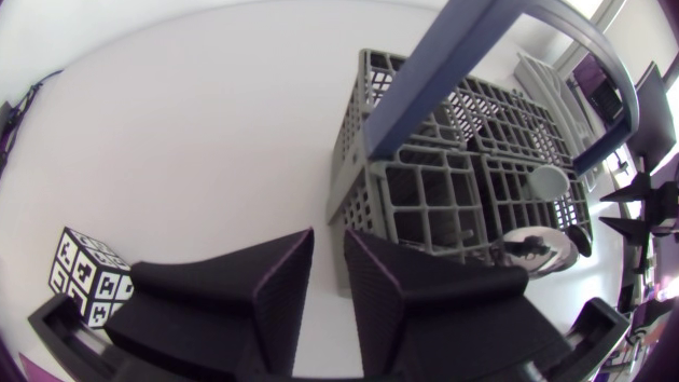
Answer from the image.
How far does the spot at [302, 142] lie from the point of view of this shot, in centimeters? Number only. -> 23.6
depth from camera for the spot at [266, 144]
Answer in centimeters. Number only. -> 22.8
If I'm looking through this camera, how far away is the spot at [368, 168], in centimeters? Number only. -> 10.7
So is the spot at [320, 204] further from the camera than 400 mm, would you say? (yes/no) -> no
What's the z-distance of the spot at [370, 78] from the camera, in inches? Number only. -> 5.1
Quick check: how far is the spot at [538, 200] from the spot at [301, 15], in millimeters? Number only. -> 416
